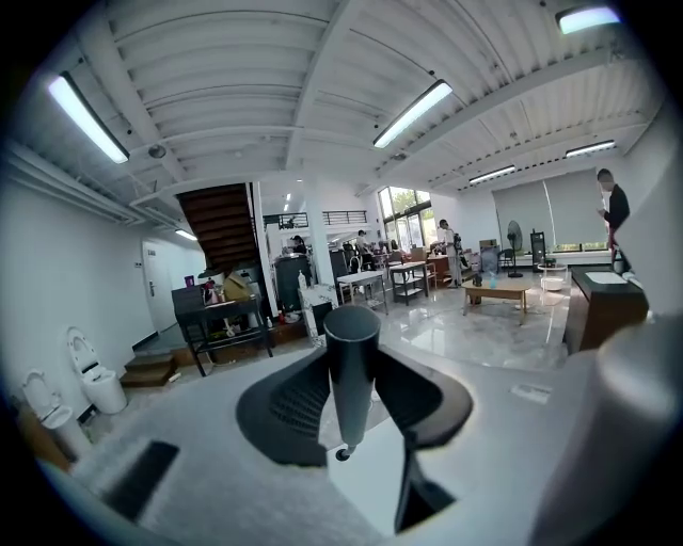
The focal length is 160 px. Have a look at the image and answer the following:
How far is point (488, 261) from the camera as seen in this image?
411.6cm

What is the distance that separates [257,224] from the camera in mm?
2386

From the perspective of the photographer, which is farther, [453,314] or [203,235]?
[203,235]

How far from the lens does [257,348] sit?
2.113 m

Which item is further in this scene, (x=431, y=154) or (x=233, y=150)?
(x=431, y=154)

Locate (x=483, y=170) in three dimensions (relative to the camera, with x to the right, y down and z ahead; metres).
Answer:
(3.454, -2.526, 2.912)

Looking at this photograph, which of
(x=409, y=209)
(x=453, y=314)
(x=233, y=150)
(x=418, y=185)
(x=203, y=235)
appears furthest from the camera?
(x=409, y=209)

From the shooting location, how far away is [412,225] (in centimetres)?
543.1

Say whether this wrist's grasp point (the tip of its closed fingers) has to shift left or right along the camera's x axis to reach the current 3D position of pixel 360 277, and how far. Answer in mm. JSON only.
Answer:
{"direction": "right", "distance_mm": 228}

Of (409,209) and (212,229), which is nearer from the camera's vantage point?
(212,229)

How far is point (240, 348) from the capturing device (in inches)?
77.47

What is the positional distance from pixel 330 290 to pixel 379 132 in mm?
2424

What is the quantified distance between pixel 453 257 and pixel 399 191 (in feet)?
10.785

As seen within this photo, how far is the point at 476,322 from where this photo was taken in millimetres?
1824

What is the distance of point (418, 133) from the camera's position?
1.948m

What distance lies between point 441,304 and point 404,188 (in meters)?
2.912

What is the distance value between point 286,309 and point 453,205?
6.123 m

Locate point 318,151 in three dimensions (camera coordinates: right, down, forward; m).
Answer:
(-0.451, -1.923, 2.249)

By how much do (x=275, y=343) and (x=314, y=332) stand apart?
73.5 cm

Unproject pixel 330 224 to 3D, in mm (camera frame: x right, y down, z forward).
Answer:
(-546, -1561, 5334)

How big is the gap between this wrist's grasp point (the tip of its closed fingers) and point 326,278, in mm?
2510

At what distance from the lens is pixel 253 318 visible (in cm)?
231.0

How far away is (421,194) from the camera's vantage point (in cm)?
498.1

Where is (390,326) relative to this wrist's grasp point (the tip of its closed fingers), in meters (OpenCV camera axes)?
(0.667, 0.824, 2.260)

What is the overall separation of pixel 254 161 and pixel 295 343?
2887mm

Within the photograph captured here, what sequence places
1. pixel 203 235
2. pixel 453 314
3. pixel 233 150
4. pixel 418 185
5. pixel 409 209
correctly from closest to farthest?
pixel 233 150
pixel 453 314
pixel 203 235
pixel 418 185
pixel 409 209

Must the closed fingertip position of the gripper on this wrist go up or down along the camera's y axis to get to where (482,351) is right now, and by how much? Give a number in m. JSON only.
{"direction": "down", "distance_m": 0.784}
